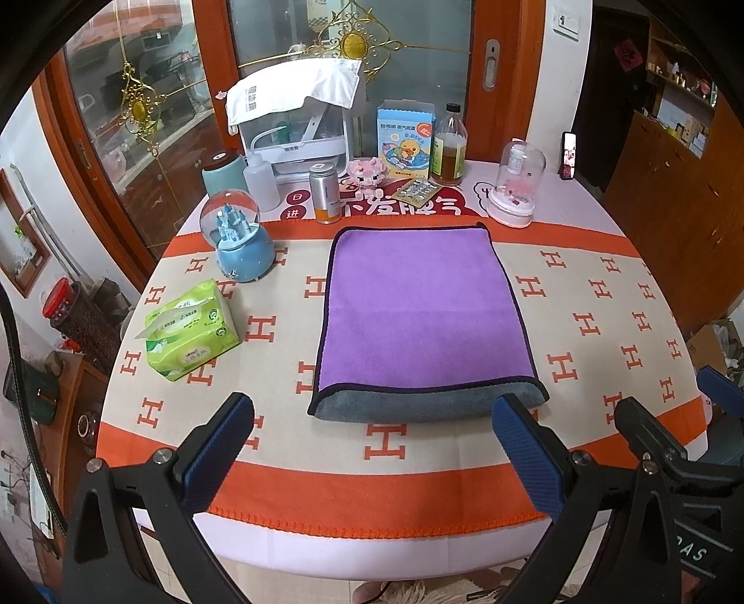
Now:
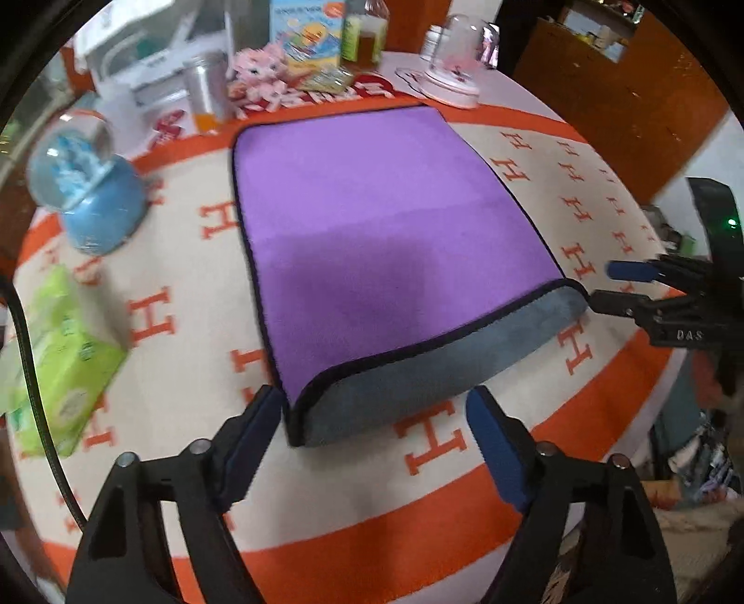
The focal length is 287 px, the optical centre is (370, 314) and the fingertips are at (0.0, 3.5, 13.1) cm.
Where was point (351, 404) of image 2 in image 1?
[343, 404]
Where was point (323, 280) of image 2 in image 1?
[360, 340]
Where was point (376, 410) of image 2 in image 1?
[357, 412]
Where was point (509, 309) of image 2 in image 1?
[467, 386]
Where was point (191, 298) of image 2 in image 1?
[287, 327]
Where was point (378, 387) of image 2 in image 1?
[361, 401]
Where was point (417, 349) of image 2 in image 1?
[395, 390]
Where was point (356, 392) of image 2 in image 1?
[348, 399]
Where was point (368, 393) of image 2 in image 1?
[354, 402]
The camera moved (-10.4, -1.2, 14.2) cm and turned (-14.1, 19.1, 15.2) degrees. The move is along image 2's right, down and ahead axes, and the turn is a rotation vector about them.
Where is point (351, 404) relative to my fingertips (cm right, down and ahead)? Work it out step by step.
In image 1: (343, 404)
Lens distortion: small
Corrected for the turn = (343, 404) rotated by (14.1, -19.1, -15.2) degrees = (261, 352)
Shift in x = 261 - 351 = -90 px
Pixels from centre = 261 - 370 = -109 px
Depth = (focal length × move right - pixels from centre × move ahead) / shift = (287 × (-10.4) - (-109) × 14.2) / (-90) = (-2984.8 - (-1547.8)) / (-90) = -1437 / (-90) = 16.0 cm
Right of the camera ≈ -1.1 cm
Down from the camera ≈ 5.2 cm
From the fingertips = (right, down, depth) - fingertips = (-1.1, 5.2, 16.0) - (0.0, 3.5, 13.1) = (-1.1, 1.7, 2.9) cm
Between the fingers? no
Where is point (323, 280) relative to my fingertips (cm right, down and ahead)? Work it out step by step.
In image 1: (360, 340)
Lens distortion: small
Corrected for the turn = (360, 340) rotated by (14.1, -19.1, -15.2) degrees = (258, 284)
Shift in x = 258 - 323 = -65 px
Pixels from centre = 258 - 370 = -112 px
Depth = (focal length × move right - pixels from centre × move ahead) / shift = (287 × (-10.4) - (-112) × 14.2) / (-65) = (-2984.8 - (-1590.4)) / (-65) = -1394.4 / (-65) = 21.5 cm
Right of the camera = (x - centre x) × depth / focal length = (323 - 370) × 21.5 / 287 = -3.5 cm
Down from the camera = (y - centre y) × depth / focal length = (280 - 314) × 21.5 / 287 = -2.5 cm
From the fingertips = (right, down, depth) - fingertips = (-3.5, -2.5, 21.5) - (0.0, 3.5, 13.1) = (-3.5, -6.0, 8.4) cm
Between the fingers? no
